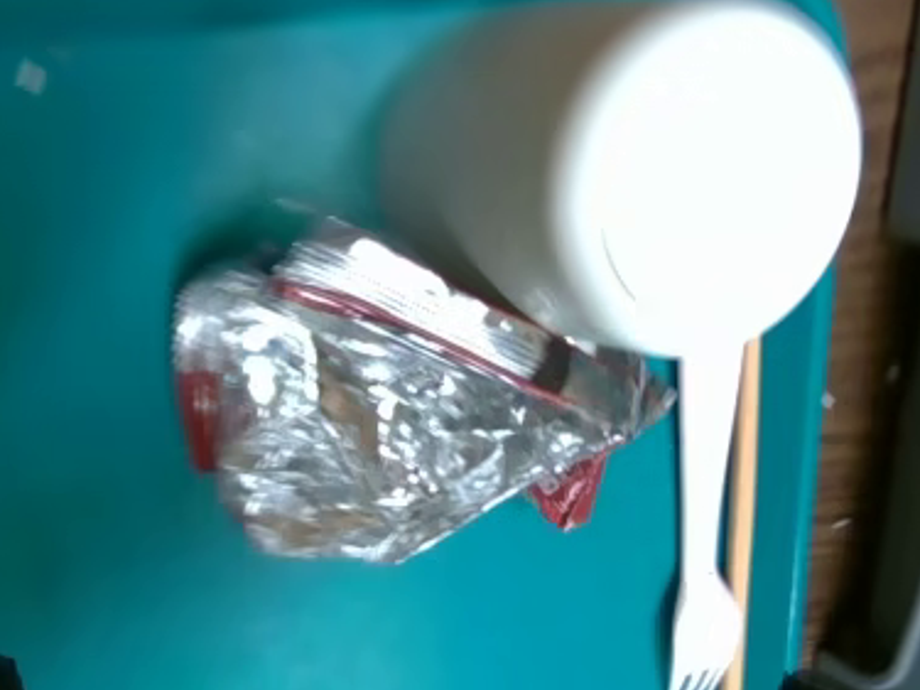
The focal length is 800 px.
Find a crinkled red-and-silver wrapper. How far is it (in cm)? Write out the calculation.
Position in the image: (386, 403)
Endpoints: (331, 556), (453, 288)
Size in pixels = √((453 − 331)² + (556 − 288)²) = 294 px
Actual size ≈ 6.7 cm
Depth = focal length × actual size ÷ size in pixels = 800 × 6.7 ÷ 294 = 18.2 cm
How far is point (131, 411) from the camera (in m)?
0.201
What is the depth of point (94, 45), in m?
0.171
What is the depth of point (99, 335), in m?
0.192
